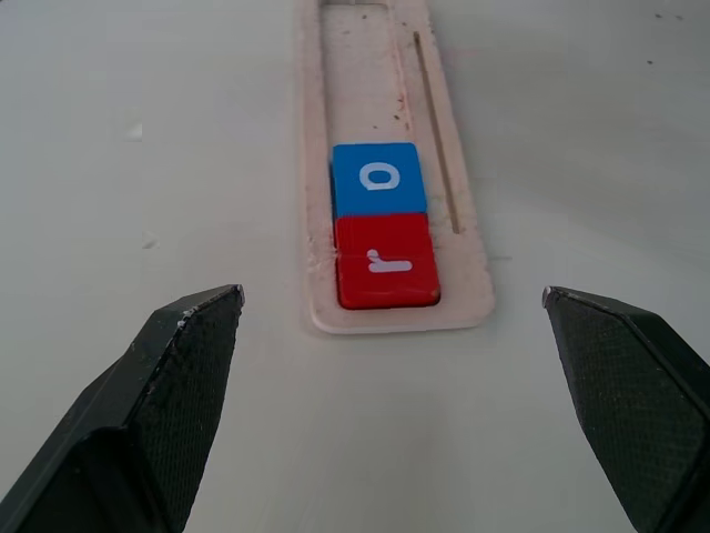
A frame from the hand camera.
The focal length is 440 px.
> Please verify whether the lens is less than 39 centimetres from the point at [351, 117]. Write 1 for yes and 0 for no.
1
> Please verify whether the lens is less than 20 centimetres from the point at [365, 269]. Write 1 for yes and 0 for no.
1
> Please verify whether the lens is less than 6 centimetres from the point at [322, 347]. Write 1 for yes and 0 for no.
0
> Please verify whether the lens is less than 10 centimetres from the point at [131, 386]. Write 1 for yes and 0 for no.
1
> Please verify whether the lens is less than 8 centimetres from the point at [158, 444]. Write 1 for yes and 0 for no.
1
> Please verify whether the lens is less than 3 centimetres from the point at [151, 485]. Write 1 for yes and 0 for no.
0
